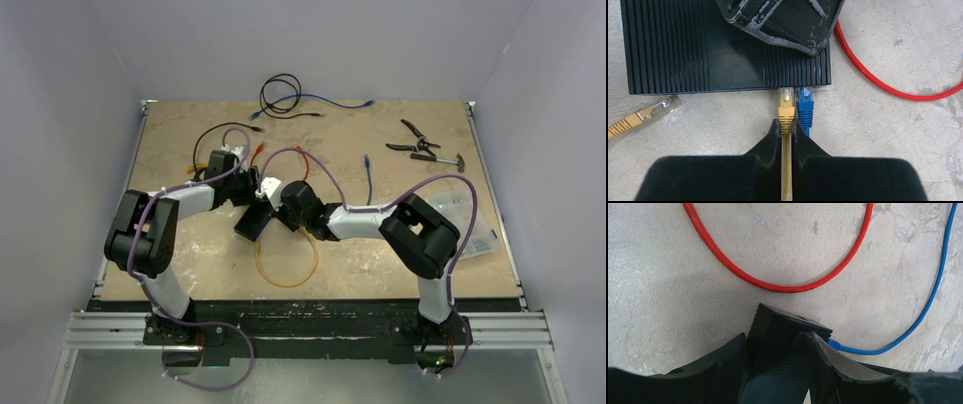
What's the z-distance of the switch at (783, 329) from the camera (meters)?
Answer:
About 0.139 metres.
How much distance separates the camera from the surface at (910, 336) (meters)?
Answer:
About 0.304 metres.
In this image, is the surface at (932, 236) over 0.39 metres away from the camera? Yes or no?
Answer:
No.
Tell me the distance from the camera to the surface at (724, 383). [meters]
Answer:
About 0.092 metres.
